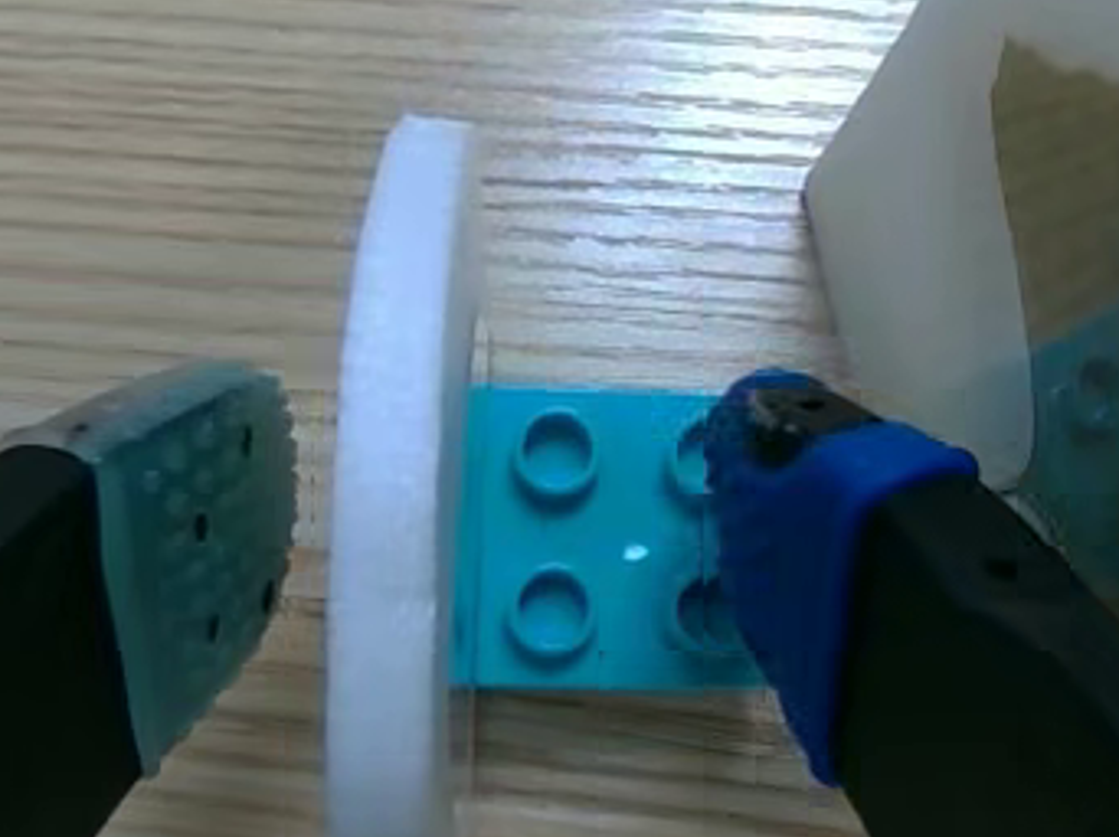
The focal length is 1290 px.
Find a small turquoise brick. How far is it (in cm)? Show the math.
Position in the image: (587, 586)
Endpoints: (607, 687), (614, 390)
Size in pixels = sqrt((614 - 607)^2 + (687 - 390)^2) = 297 px
True size: about 3.4 cm
Depth = focal length * true size / size in pixels = 1290 * 3.4 / 297 = 14.8 cm
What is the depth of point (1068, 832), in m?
0.08
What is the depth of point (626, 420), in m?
0.15
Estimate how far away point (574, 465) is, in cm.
14.8
